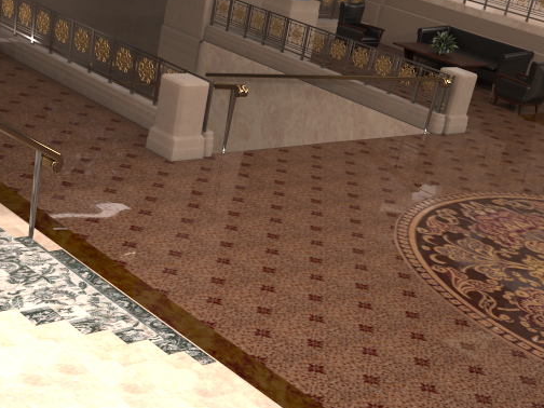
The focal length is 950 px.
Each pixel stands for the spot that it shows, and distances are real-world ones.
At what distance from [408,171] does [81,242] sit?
4.94 metres

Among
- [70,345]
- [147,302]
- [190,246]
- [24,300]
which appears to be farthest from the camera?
[190,246]

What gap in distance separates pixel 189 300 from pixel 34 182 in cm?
141

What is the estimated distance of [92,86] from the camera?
11676 millimetres

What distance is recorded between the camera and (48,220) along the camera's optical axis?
793 cm

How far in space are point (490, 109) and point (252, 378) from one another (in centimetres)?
1041

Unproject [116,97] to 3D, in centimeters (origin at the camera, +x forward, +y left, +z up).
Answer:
(1136, 184, 124)

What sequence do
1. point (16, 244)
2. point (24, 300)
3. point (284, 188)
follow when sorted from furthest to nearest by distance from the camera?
point (284, 188) → point (16, 244) → point (24, 300)

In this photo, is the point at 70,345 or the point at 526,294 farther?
the point at 526,294

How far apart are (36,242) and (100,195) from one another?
201cm

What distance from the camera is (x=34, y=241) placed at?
22.2 ft

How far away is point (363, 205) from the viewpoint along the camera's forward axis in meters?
9.89

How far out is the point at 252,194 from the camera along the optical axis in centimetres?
954

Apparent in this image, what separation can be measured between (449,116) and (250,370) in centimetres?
798

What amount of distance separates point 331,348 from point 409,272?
1.87 meters

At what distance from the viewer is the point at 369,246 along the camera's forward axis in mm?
8813

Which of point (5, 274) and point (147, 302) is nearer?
point (5, 274)

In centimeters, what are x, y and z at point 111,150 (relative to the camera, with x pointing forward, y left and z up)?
(1000, 168, 55)

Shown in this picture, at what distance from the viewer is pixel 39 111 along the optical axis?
10.8 m

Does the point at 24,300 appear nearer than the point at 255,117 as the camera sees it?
Yes

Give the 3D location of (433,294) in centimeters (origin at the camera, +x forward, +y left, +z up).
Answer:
(805, -135, -76)

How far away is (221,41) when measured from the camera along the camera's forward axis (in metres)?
16.2

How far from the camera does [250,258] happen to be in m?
8.01
